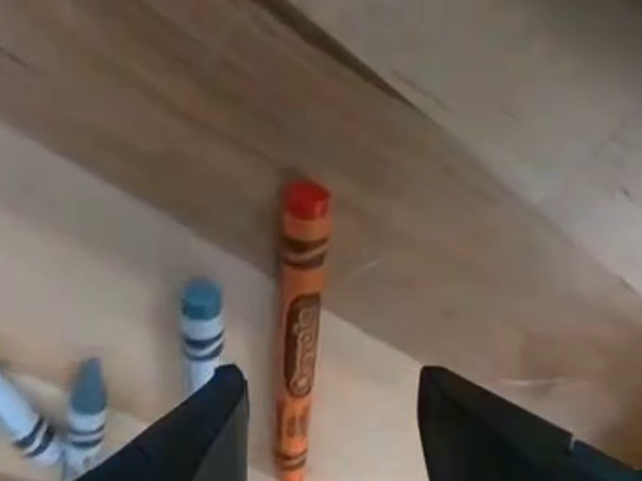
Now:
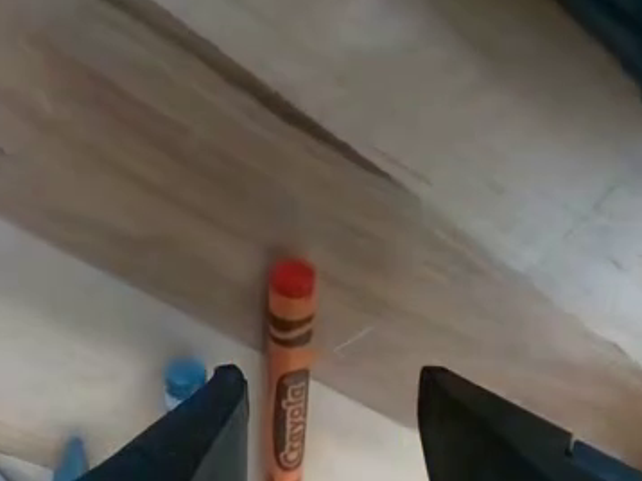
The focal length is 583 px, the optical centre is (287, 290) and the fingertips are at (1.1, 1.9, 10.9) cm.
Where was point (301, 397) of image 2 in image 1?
[312, 323]
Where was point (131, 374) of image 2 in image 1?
[147, 295]
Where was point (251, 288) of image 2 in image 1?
[266, 209]
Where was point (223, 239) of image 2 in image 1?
[238, 158]
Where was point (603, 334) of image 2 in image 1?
[613, 270]
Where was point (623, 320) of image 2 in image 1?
[634, 256]
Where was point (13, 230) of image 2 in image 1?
[33, 145]
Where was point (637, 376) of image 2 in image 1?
out of view
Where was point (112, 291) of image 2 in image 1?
[129, 211]
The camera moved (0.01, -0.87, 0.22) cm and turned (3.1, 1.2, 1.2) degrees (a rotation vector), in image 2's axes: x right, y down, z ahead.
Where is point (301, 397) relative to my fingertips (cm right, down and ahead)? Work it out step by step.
Match in image 1: (312, 323)
Lens distortion: small
Without the rotation = (312, 323) rotated by (-3.1, -1.2, -1.2) degrees = (301, 354)
Disparity in y = 354 - 397 = -43 px
Pixels from centre = 354 - 290 = 64 px
Depth = (focal length * move down - pixels from centre * move ahead) / disparity = (583 * (-0.87) - 64 * 0.22) / (-43) = (-507.21 - 14.08) / (-43) = -521.29 / (-43) = 12.1 cm
Right of the camera = (x - centre x) * depth / focal length = (301 - 287) * 12.1 / 583 = 0.3 cm
Down from the camera = (y - centre y) * depth / focal length = (397 - 290) * 12.1 / 583 = 2.2 cm
Offset = (right, down, depth) - fingertips = (0.3, 2.2, 12.1) - (1.1, 1.9, 10.9) = (-0.8, 0.3, 1.2) cm
Between the fingers? maybe
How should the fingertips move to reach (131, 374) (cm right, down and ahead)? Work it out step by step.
Match in image 1: (147, 295)
Lens distortion: small
Without the rotation = (147, 295) rotated by (-3.1, -1.2, -1.2) degrees = (134, 330)
Disparity in y = 330 - 374 = -44 px
Pixels from centre = 330 - 290 = 40 px
Depth = (focal length * move down - pixels from centre * move ahead) / disparity = (583 * (-0.87) - 40 * 0.22) / (-44) = (-507.21 - 8.8) / (-44) = -516.01 / (-44) = 11.7 cm
Right of the camera = (x - centre x) * depth / focal length = (131 - 287) * 11.7 / 583 = -3.1 cm
Down from the camera = (y - centre y) * depth / focal length = (374 - 290) * 11.7 / 583 = 1.7 cm
Offset = (right, down, depth) - fingertips = (-3.1, 1.7, 11.7) - (1.1, 1.9, 10.9) = (-4.2, -0.2, 0.8) cm
Between the fingers? maybe
